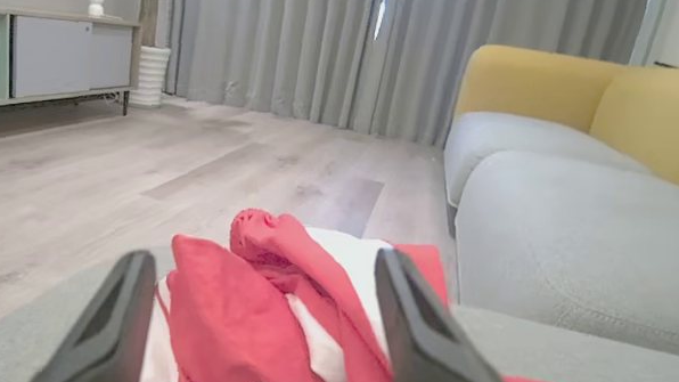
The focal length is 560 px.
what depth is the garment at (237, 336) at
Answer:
0.25 m.
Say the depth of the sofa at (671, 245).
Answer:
0.86 m.
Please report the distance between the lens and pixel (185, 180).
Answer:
1.99 m.
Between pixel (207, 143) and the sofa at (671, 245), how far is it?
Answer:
2.13 m.
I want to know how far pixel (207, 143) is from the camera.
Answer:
2.65 m.
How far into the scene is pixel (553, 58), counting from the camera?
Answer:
2.80 m.
